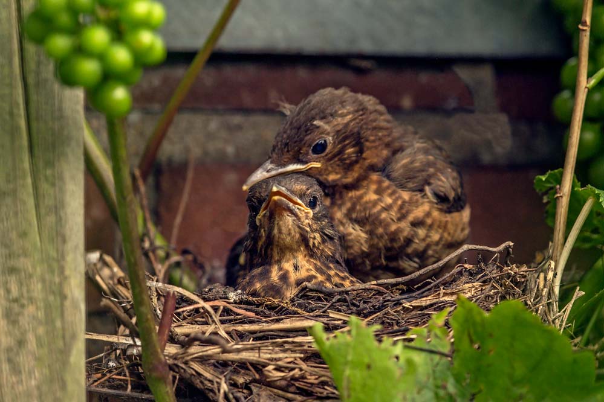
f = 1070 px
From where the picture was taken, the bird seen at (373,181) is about 43.3 cm away.
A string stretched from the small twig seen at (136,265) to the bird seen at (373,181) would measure 16.7 cm.
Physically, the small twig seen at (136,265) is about 7.6 cm in length.
